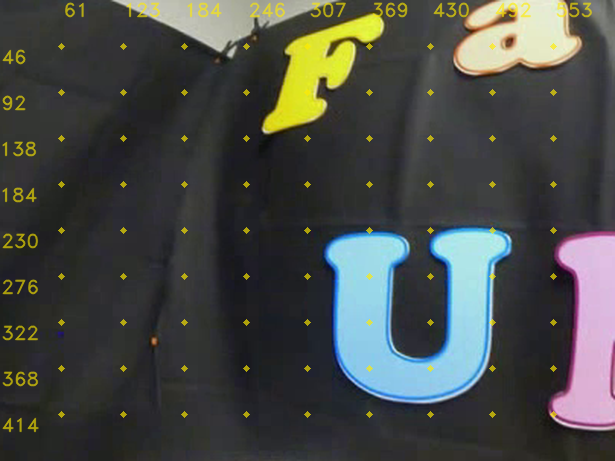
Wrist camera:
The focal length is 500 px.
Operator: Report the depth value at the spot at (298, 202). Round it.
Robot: 0.99 meters
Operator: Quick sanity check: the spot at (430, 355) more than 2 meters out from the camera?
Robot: Nope
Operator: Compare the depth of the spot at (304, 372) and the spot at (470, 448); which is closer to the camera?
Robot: The spot at (470, 448)
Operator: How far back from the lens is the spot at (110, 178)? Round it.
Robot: 1.09 meters
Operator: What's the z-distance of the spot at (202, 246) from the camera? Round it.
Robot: 1.12 meters
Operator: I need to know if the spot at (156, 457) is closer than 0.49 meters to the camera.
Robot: Nope
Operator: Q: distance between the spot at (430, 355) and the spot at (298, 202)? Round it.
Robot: 0.44 meters
